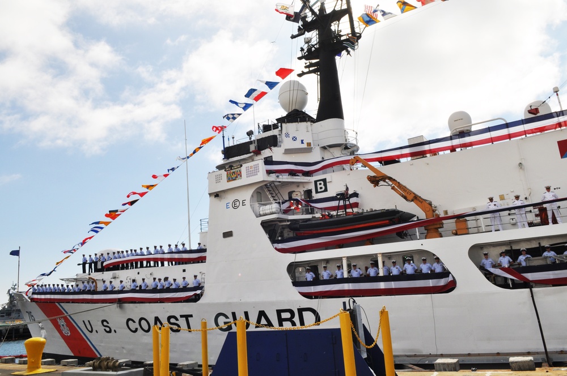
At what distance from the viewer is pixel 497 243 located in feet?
37.2

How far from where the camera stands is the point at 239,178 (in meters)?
15.2

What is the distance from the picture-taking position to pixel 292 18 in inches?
747

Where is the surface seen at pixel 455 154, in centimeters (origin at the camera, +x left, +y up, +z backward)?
(-541, 106, -1331)

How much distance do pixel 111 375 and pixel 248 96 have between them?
1283 cm

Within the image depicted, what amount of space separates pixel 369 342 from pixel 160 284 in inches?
439

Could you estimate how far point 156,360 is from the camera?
24.9ft

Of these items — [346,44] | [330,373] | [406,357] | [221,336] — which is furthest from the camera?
[346,44]

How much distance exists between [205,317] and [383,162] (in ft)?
26.6

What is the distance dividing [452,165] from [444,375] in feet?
25.6

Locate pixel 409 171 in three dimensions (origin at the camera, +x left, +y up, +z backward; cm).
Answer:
(-416, 53, -1397)

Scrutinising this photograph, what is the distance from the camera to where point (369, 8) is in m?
15.6

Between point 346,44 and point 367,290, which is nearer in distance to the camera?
point 367,290

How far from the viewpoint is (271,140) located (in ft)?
55.2

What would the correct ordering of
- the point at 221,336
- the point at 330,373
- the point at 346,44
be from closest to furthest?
the point at 330,373, the point at 221,336, the point at 346,44

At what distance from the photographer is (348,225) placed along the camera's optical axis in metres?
12.7

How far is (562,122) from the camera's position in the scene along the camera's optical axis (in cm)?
1205

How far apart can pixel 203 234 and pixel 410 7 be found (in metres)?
11.9

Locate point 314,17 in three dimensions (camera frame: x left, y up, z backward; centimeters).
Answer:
(-140, 777, -1923)

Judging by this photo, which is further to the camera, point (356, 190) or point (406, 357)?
point (356, 190)

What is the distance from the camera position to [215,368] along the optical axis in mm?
6859

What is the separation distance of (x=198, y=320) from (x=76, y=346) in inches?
281

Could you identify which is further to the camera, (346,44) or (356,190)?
(346,44)
